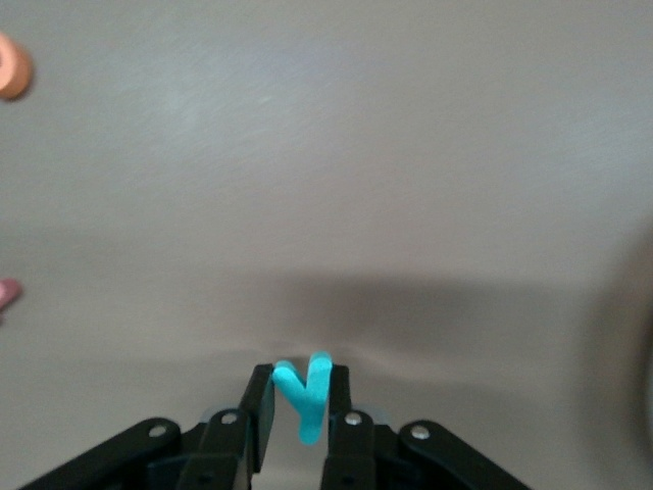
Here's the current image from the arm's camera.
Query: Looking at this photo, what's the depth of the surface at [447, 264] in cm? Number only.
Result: 17.9
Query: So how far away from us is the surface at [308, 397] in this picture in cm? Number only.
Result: 14.7
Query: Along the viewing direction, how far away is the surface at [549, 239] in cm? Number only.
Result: 17.8
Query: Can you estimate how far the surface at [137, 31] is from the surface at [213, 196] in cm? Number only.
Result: 7.7
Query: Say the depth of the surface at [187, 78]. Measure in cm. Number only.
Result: 16.9
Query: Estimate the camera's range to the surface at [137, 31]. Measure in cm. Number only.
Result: 16.7
